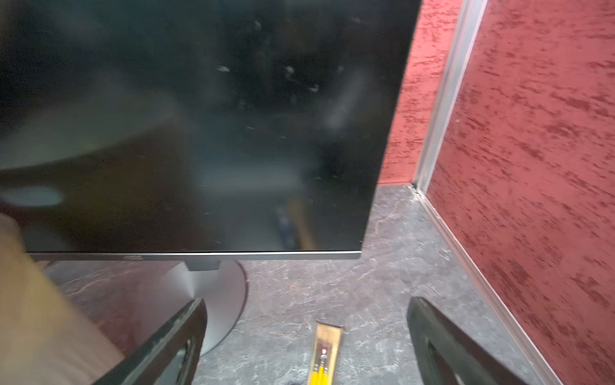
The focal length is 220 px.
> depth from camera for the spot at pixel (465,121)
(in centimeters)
49.5 cm.
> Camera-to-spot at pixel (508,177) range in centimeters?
40.4 cm.
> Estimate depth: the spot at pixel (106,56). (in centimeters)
16.1 cm.
